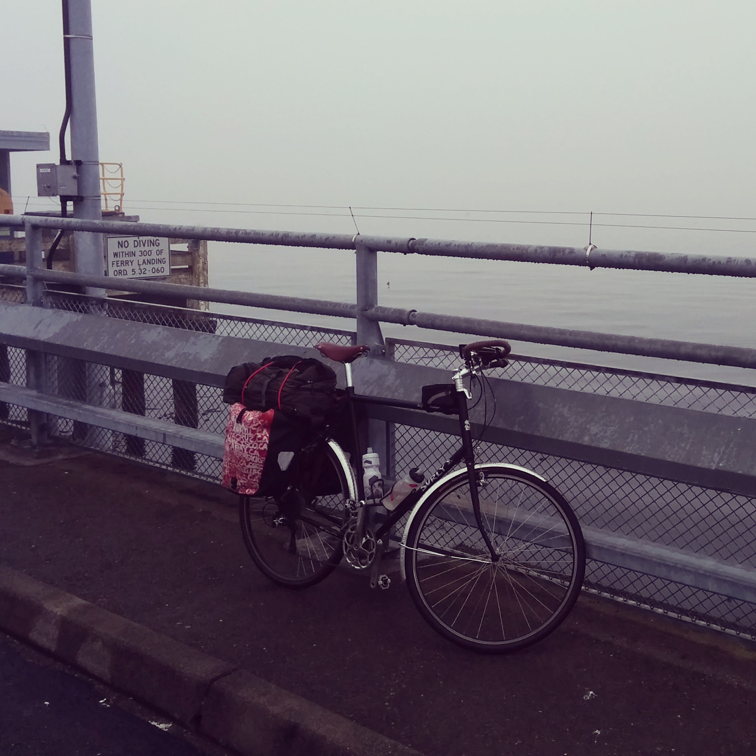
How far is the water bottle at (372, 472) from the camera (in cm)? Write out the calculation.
Edge pixels: (371, 447), (373, 503)
Actual size ≈ 25.3 cm
Size in pixels = √((373 − 371)² + (503 − 447)²) = 56 px
Focal length ≈ 1000 px
Distance from the camera = focal length × actual size ÷ size in pixels = 1000 × 25.3 ÷ 56 = 451.8 cm
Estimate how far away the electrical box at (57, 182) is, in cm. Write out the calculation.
Edge pixels: (36, 179), (77, 179)
Actual size ≈ 32.4 cm
Size in pixels = 77 − 36 = 41 px
Distance from the camera = focal length × actual size ÷ size in pixels = 1000 × 32.4 ÷ 41 = 790.2 cm
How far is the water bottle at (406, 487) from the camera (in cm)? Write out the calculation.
Edge pixels: (383, 506), (423, 472)
Actual size ≈ 22.6 cm
Size in pixels = √((423 − 383)² + (506 − 472)²) = 52 px
Distance from the camera = focal length × actual size ÷ size in pixels = 1000 × 22.6 ÷ 52 = 434.6 cm
